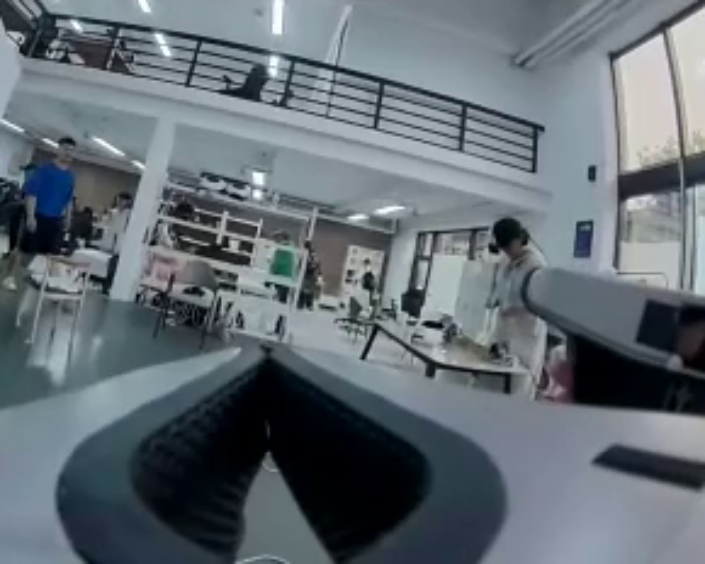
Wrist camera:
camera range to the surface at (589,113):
4.57 metres
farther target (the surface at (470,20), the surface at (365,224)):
the surface at (365,224)
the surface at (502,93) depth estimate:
5.45 metres
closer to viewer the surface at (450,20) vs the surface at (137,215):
the surface at (137,215)
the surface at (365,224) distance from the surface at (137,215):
4.55 metres
